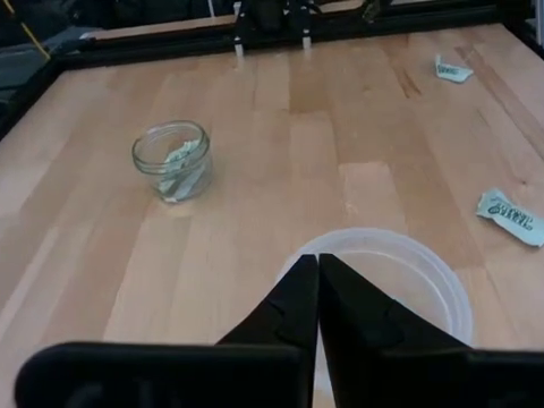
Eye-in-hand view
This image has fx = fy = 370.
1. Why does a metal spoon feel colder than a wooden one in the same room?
Metal conducts heat away from your hand faster than wood does.
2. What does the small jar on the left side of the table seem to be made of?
Clear glass
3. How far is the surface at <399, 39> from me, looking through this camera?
The camera is 56.2 cm from the surface at <399, 39>.
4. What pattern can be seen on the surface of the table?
Wood grain in joined strips
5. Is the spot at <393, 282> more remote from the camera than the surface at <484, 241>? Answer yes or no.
no
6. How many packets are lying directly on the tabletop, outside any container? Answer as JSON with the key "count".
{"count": 2}
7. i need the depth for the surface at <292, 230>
Looks like 31.3 cm.
